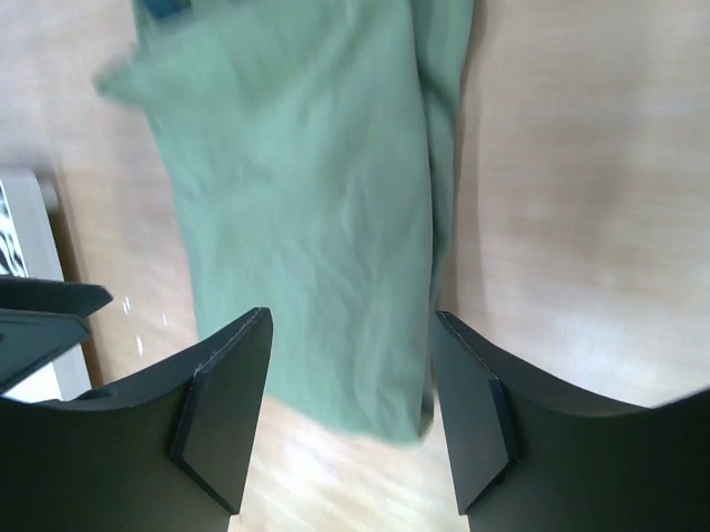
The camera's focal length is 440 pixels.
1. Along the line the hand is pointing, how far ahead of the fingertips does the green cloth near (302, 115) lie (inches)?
4.6 inches
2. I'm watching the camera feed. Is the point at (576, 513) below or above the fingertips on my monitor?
below
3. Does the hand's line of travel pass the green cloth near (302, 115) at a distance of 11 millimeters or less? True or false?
false
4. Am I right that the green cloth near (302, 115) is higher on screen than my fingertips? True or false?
true
